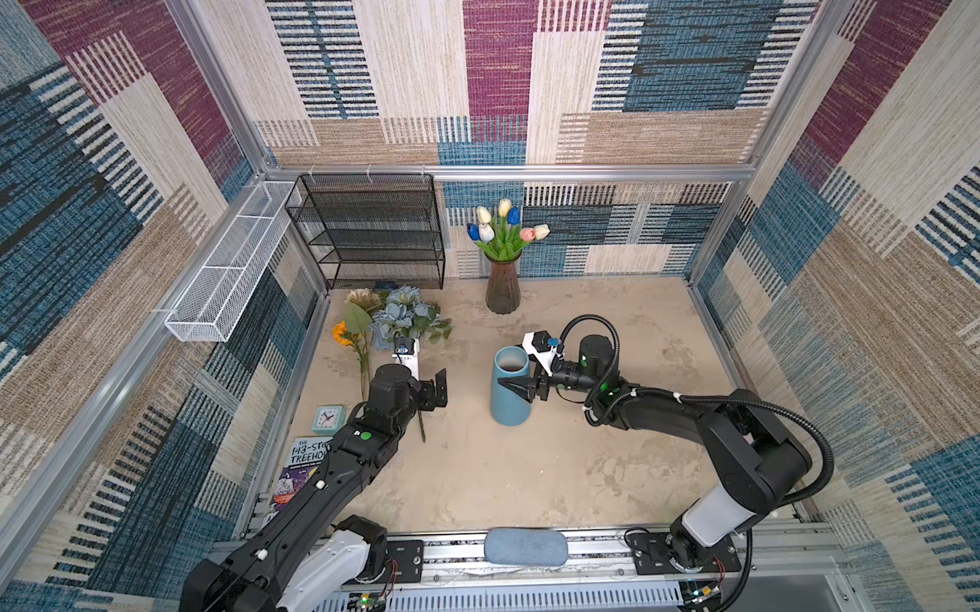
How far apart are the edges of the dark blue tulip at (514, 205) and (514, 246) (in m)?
0.11
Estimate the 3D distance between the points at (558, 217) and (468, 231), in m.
0.31
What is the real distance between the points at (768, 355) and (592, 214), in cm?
57.7
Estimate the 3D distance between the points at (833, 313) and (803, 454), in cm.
44.4
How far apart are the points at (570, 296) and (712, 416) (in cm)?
74.2
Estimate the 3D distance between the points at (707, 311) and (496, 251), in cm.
71.7
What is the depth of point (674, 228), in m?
1.16
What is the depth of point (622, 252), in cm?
121.7
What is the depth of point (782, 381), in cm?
90.9
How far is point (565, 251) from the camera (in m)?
1.22
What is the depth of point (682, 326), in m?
1.13
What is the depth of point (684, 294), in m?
1.22
